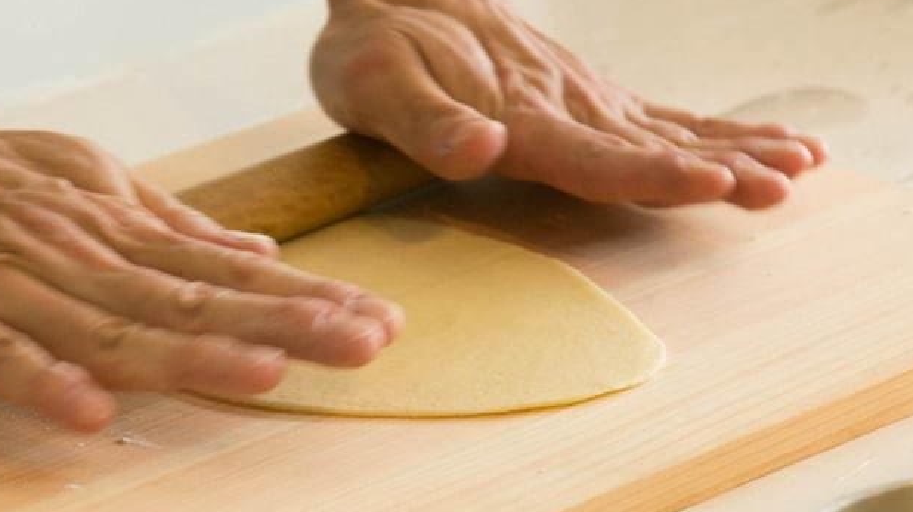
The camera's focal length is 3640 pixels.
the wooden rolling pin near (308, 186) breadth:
1.1 in
